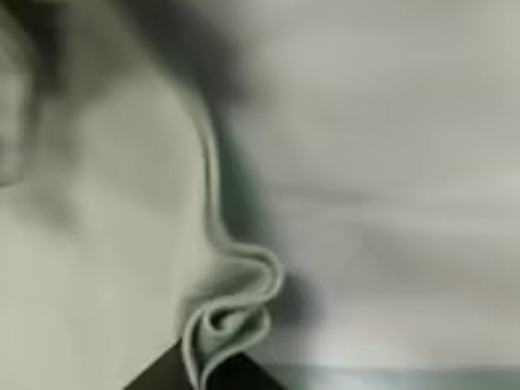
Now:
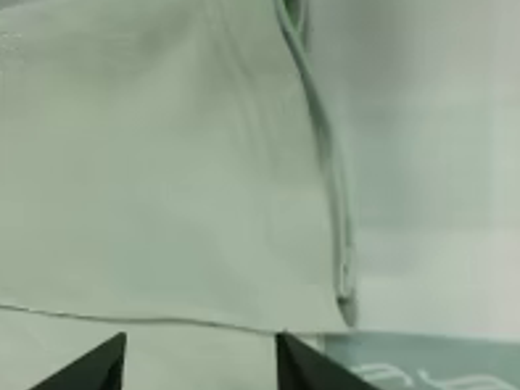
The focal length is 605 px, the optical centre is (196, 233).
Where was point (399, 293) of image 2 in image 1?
[474, 303]
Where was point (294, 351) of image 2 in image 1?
on the gripper
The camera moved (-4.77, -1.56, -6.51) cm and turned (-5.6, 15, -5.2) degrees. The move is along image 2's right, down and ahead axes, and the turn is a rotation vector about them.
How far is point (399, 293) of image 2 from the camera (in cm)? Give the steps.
In image 1: (474, 303)
Lens distortion: small
With the camera's turn undone = (474, 303) rotated by (5.6, -15, 5.2) degrees = (294, 256)
Shift in x = 294 − 399 = -105 px
Pixels from centre = 294 − 196 = 98 px
Depth = (focal length × move right − pixels from centre × move ahead) ÷ shift = (605 × (-4.77) − 98 × (-6.51)) ÷ (-105) = (-2885.85 − (-637.98)) ÷ (-105) = -2247.87 ÷ (-105) = 21.4 cm
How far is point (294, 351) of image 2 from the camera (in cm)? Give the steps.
In image 1: it moves with the camera, so can't triangulate
Estimated depth ≈ 17.7 cm
